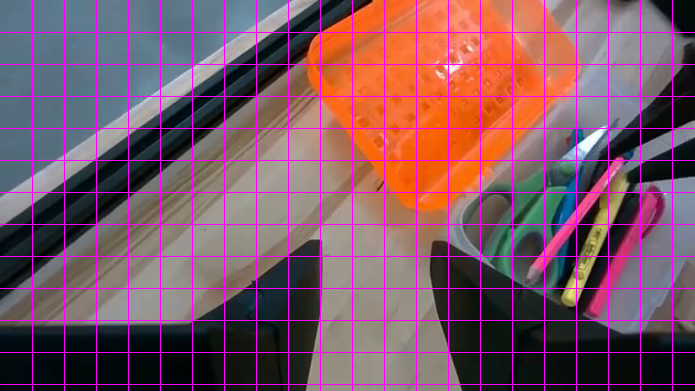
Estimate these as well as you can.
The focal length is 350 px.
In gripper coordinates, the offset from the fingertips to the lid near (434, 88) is 0.055 m right, 0.043 m up and 0.190 m forward.
